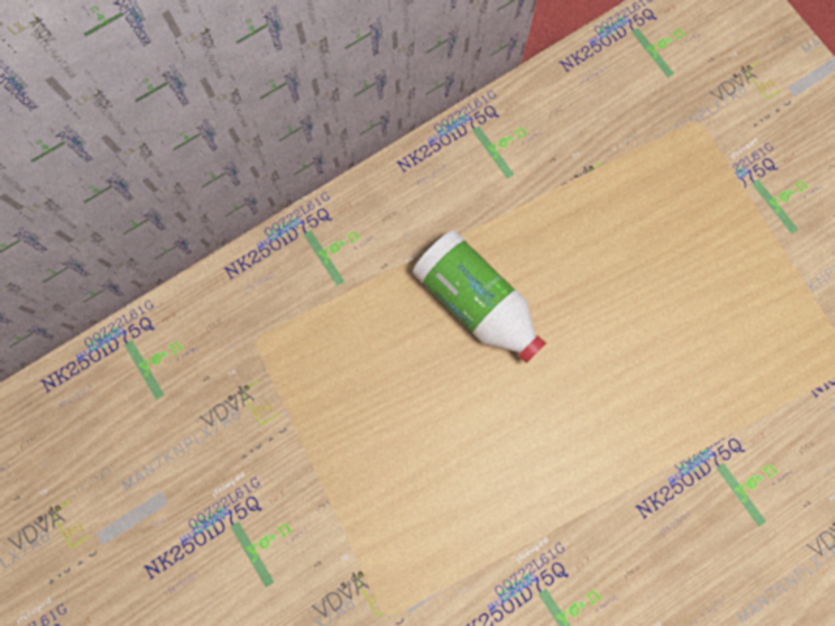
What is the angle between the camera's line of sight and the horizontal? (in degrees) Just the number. 78
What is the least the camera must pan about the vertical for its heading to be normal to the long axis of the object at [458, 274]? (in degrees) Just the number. 46
